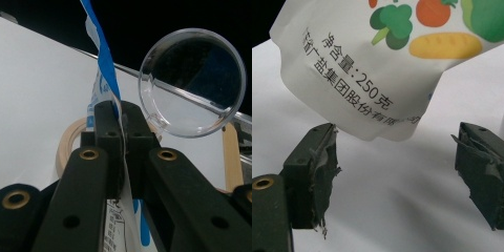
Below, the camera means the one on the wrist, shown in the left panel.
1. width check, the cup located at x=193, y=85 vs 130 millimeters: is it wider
nope
